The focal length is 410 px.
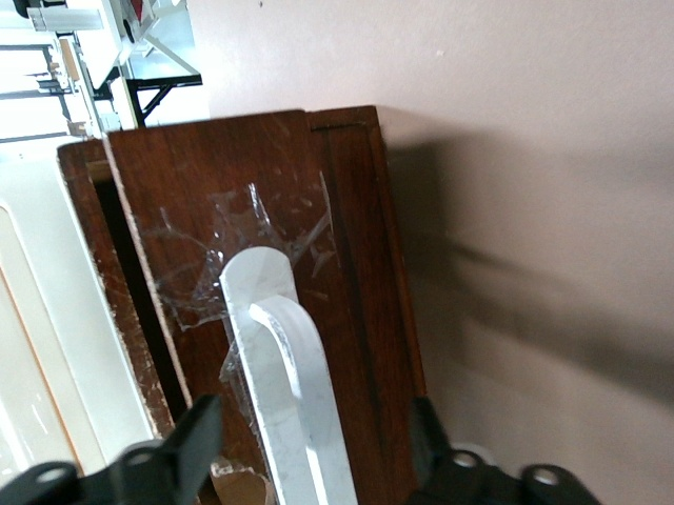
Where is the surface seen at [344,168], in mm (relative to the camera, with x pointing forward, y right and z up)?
(298, 4, 65)

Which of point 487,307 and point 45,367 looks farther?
point 487,307

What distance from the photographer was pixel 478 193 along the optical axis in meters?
0.25

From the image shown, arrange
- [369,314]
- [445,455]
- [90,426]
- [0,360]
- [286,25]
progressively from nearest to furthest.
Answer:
[445,455] → [0,360] → [90,426] → [369,314] → [286,25]

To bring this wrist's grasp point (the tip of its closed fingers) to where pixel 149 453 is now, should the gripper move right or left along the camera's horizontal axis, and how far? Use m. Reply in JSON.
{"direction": "left", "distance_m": 0.039}

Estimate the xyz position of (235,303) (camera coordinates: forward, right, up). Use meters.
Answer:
(0.173, -0.044, -0.019)

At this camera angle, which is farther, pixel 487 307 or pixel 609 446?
pixel 487 307

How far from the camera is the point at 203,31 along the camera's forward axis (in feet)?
1.85

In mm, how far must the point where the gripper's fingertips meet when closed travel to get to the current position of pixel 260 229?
129

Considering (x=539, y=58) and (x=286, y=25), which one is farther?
(x=286, y=25)

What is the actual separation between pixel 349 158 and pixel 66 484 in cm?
25.0

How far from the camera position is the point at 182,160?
0.23 m

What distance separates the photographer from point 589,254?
0.675ft

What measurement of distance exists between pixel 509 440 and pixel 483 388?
41mm

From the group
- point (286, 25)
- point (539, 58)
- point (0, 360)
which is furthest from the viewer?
point (286, 25)

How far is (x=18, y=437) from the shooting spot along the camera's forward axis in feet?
0.74

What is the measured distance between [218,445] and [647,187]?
0.672ft

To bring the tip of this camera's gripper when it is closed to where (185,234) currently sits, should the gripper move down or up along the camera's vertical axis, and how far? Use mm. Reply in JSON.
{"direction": "up", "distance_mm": 67}

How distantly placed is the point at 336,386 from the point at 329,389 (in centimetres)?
16.4

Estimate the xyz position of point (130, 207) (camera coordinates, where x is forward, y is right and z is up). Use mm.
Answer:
(221, -114, 28)

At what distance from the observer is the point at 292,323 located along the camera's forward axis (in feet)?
0.52

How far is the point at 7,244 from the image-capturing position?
0.703 feet

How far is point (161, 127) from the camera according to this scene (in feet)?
0.75

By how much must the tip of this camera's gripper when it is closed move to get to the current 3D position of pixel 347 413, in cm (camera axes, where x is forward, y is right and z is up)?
(16.5, 1.8, -7.3)

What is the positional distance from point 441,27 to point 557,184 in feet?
0.37

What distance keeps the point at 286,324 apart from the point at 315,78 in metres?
0.28

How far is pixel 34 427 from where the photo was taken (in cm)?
22.8
